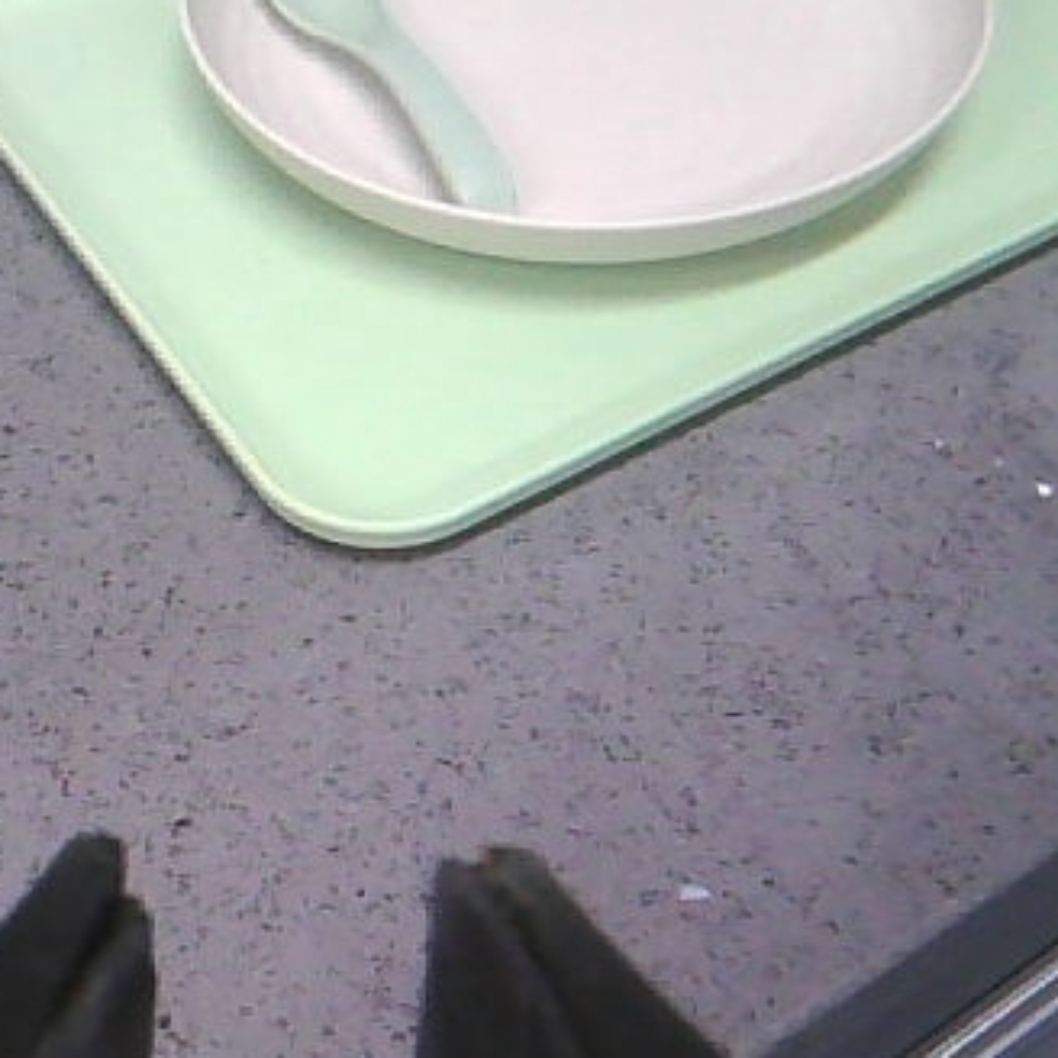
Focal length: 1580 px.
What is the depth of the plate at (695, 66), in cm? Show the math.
Physical size: about 20.1 cm
Edges: (204, 75), (975, 75)
Size in the image = 975 - 204 = 771 px
Distance = focal length * physical size / size in the image = 1580 * 20.1 / 771 = 41.2 cm
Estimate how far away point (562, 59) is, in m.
0.461
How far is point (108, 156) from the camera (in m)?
0.447
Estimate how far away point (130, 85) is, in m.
0.466
